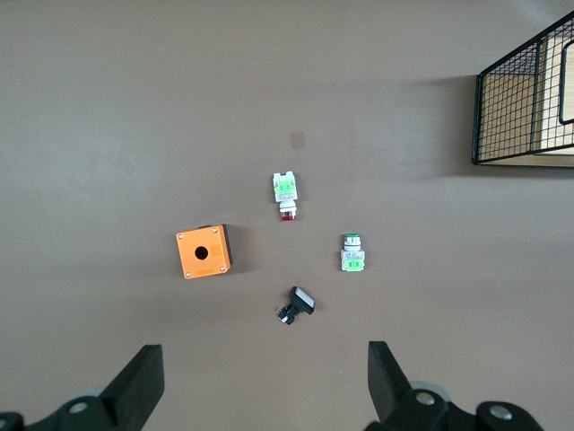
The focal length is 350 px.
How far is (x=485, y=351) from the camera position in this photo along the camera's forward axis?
63.9cm

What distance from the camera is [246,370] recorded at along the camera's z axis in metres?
0.643

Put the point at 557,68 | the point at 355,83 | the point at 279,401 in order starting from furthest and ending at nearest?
the point at 279,401 > the point at 355,83 > the point at 557,68

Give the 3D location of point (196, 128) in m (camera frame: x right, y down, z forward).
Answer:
(-0.163, -0.159, 0.609)

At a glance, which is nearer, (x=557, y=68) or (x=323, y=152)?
(x=557, y=68)

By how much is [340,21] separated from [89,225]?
0.570m

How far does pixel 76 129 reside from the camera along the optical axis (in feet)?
1.997

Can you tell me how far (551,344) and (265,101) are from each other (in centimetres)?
68.5

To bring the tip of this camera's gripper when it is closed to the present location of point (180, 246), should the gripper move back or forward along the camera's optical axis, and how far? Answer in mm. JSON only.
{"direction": "forward", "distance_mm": 397}

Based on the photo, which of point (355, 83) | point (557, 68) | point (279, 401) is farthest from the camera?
point (279, 401)

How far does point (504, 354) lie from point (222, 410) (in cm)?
53.6

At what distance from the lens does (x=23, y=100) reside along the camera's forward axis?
0.605 m

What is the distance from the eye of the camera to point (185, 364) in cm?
64.2

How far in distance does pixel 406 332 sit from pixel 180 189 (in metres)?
0.485

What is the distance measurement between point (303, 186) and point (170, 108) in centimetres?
27.0

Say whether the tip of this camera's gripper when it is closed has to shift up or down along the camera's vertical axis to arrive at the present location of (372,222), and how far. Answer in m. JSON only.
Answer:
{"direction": "up", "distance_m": 0.057}

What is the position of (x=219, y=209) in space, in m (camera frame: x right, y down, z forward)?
(-0.125, -0.017, 0.620)

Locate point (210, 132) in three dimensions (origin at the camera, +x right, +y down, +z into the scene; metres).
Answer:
(-0.139, -0.152, 0.609)

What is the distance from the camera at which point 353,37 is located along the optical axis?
596 mm

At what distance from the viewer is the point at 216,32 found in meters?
0.596

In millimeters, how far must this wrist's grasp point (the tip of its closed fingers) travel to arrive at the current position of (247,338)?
503

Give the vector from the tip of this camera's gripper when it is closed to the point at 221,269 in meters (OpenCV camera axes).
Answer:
(-0.100, 0.019, 0.400)

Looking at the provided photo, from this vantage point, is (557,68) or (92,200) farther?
(92,200)

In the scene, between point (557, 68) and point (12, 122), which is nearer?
point (557, 68)

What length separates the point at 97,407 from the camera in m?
0.104

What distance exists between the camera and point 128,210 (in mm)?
620

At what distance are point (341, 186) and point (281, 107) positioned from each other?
17.4 centimetres
